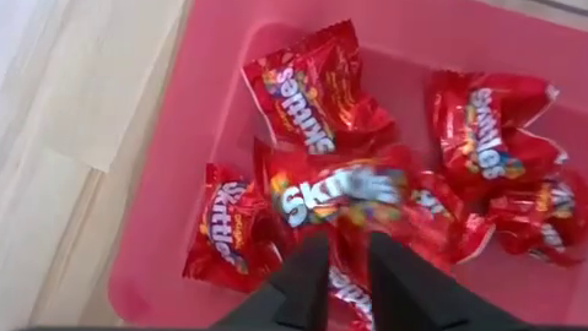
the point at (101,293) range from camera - 10 in.
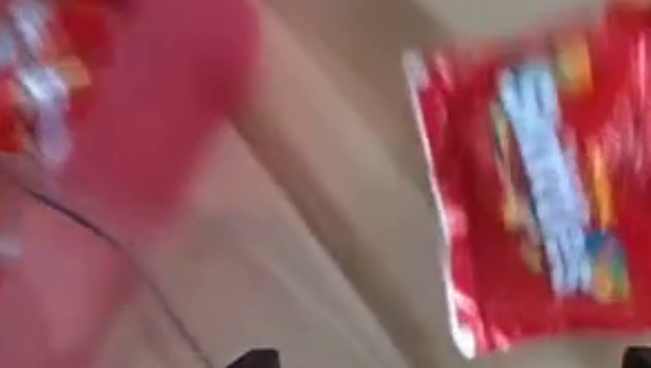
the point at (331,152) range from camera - 11 in.
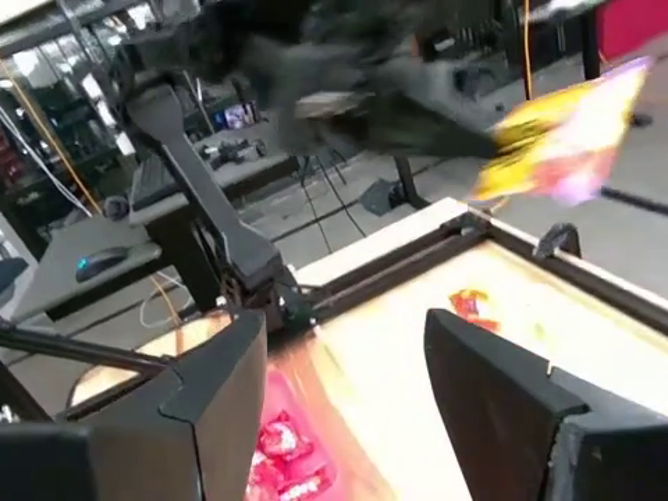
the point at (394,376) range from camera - 22 in.
